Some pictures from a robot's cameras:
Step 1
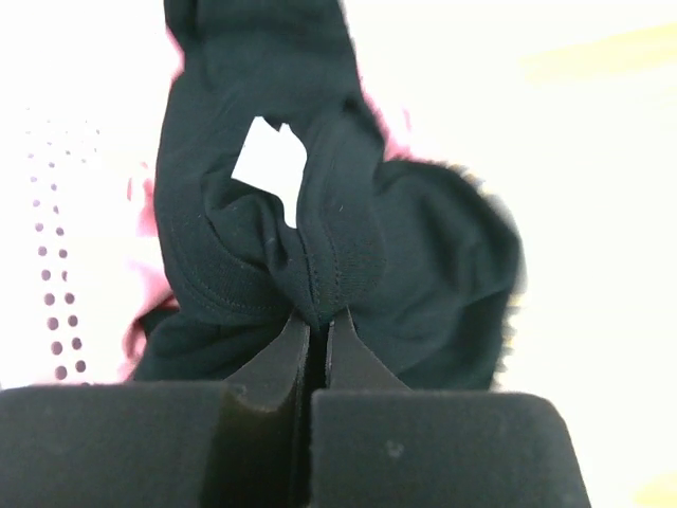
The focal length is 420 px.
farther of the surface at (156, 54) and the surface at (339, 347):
the surface at (156, 54)
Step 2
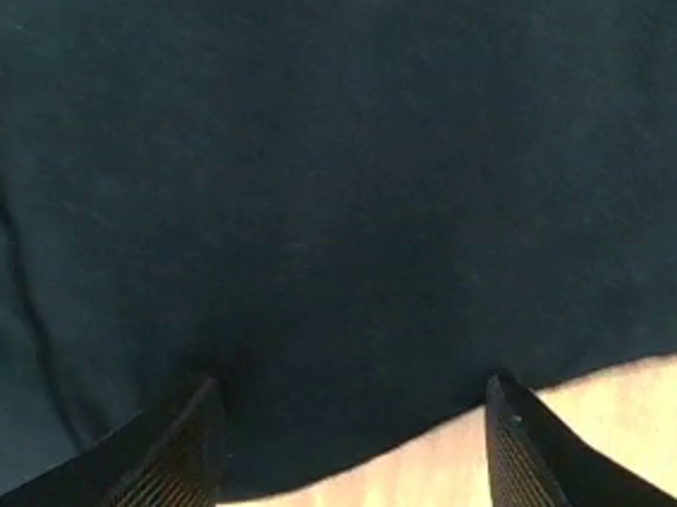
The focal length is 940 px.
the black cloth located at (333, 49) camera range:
4.8 inches
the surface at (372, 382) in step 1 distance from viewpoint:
3.1 inches
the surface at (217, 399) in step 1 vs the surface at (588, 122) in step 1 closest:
the surface at (217, 399) in step 1
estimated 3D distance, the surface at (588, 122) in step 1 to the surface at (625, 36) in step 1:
2.8 inches
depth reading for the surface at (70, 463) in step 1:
1.2 inches
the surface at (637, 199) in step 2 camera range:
5.1 inches
